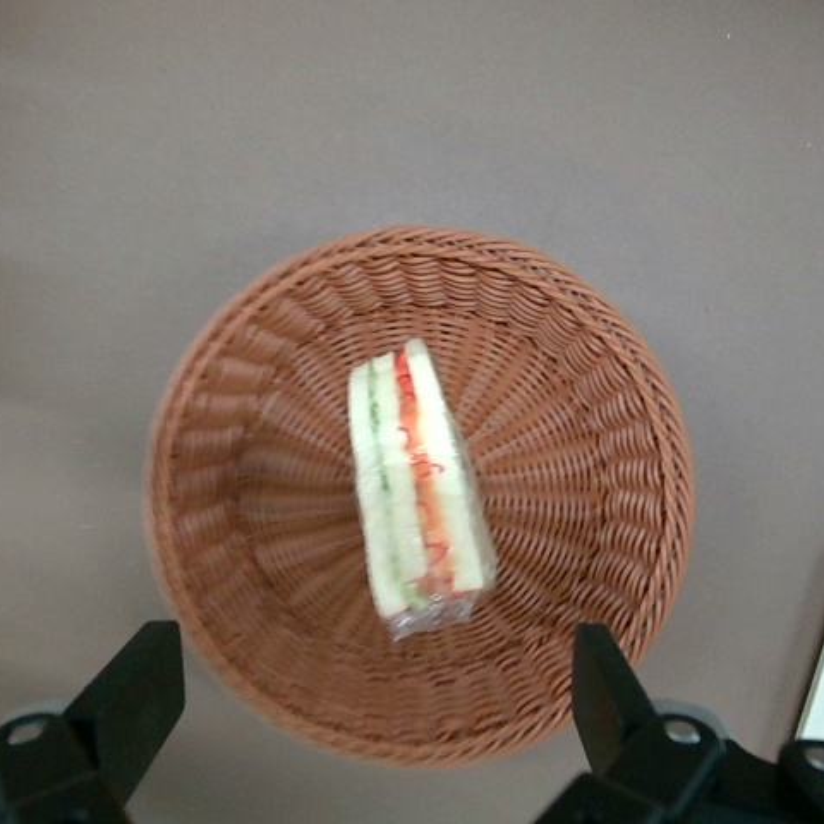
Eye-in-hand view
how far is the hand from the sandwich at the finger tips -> 14.0 centimetres
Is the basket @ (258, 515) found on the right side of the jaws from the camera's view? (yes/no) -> no
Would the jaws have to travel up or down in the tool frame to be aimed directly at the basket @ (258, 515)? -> down
